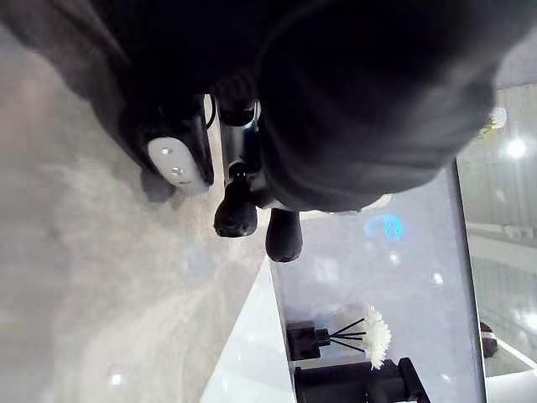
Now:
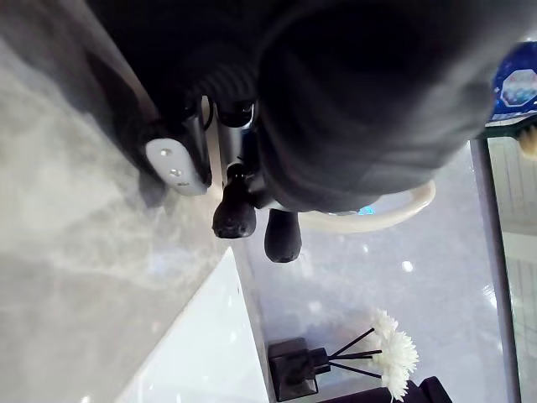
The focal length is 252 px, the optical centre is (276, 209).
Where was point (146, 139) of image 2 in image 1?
on the gripper
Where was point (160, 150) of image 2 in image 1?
on the gripper
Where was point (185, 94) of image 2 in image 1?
on the gripper
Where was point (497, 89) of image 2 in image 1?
hidden
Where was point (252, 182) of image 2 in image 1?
on the gripper
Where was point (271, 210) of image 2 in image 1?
on the gripper
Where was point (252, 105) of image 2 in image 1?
on the gripper
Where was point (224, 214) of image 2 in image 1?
on the gripper
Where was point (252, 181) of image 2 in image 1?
on the gripper
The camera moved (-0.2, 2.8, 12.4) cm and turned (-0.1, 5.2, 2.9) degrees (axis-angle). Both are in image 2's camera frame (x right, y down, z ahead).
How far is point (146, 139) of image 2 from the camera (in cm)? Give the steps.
Match in image 1: it moves with the camera, so can't triangulate
Depth by eye ≈ 7.8 cm
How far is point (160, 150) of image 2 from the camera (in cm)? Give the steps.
Match in image 1: it moves with the camera, so can't triangulate
Depth by eye ≈ 8.1 cm
